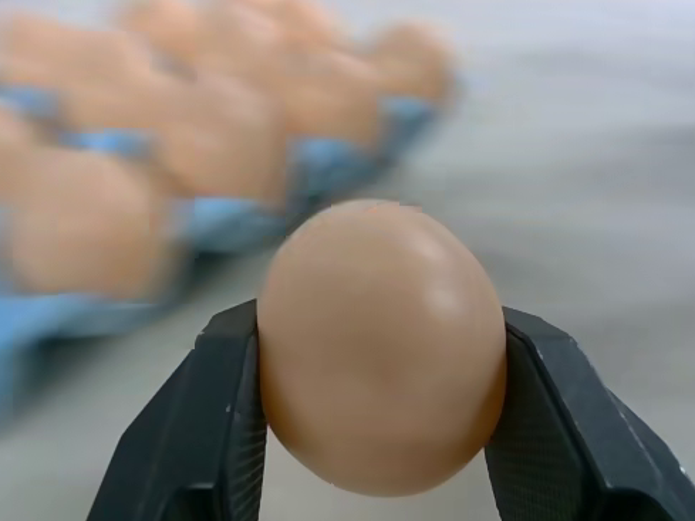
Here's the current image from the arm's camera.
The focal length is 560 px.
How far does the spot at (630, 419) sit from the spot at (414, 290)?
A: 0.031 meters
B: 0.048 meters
A

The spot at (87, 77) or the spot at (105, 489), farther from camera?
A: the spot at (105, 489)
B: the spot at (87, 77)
B

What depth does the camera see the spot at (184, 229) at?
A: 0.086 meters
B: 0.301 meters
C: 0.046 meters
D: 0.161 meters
D

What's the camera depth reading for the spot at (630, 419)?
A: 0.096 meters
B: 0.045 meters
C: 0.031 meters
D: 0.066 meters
D

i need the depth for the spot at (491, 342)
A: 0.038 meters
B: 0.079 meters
B

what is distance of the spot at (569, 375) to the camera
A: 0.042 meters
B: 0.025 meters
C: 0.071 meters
C

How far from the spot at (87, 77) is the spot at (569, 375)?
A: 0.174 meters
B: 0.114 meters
A

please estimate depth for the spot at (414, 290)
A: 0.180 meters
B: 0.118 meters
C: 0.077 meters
C

